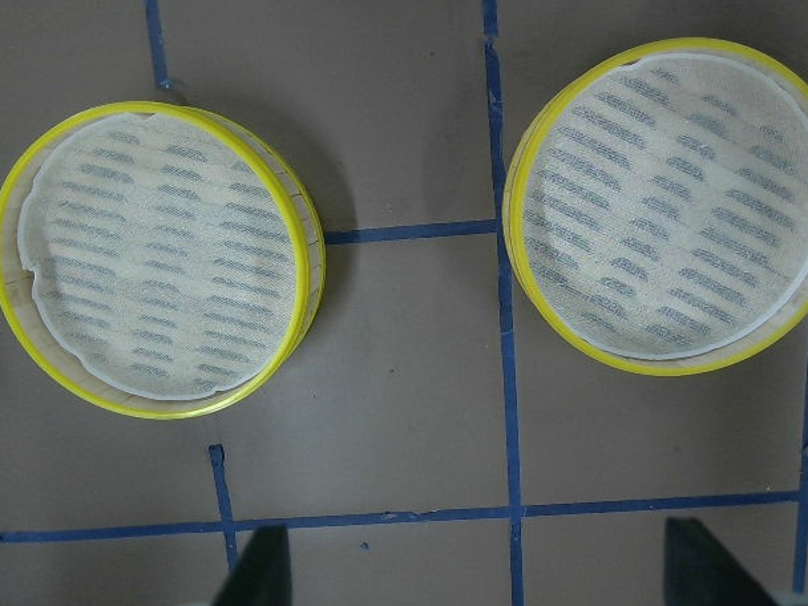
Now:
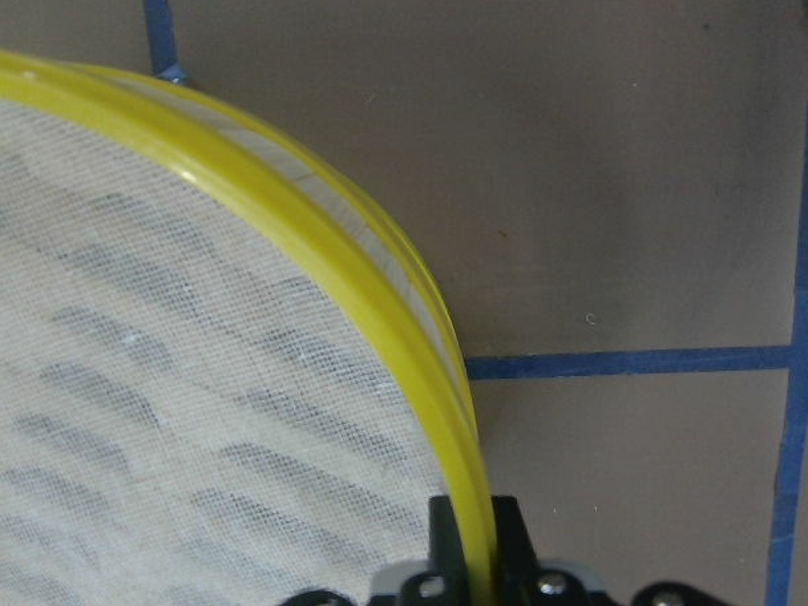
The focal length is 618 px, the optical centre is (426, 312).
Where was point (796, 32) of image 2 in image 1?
[476, 55]
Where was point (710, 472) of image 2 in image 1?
[462, 293]
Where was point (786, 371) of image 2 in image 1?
[495, 234]
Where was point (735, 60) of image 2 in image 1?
[447, 70]
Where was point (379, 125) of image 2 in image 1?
[272, 108]
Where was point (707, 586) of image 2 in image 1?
[470, 363]
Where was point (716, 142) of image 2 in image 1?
[443, 112]
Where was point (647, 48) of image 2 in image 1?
[403, 65]
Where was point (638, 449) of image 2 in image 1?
[422, 282]
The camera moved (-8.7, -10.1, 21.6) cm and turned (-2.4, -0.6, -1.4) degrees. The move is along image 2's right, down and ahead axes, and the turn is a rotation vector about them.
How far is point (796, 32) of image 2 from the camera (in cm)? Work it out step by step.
Match in image 1: (476, 55)
Lens distortion: small
Corrected for the turn = (476, 55) rotated by (2.4, 0.6, 1.4) degrees = (490, 25)
Shift in x = 490 - 796 = -306 px
Pixels from centre = 490 - 426 = 64 px
Depth = (focal length * move right - pixels from centre * move ahead) / shift = (618 * (-8.7) - 64 * 21.6) / (-306) = (-5376.6 - 1382.4) / (-306) = -6759 / (-306) = 22.1 cm
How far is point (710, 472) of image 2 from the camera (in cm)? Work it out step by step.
Match in image 1: (462, 293)
Lens distortion: small
Corrected for the turn = (462, 293) rotated by (2.4, 0.6, 1.4) degrees = (469, 268)
Shift in x = 469 - 710 = -241 px
Pixels from centre = 469 - 426 = 43 px
Depth = (focal length * move right - pixels from centre * move ahead) / shift = (618 * (-8.7) - 43 * 21.6) / (-241) = (-5376.6 - 928.8) / (-241) = -6305.4 / (-241) = 26.2 cm
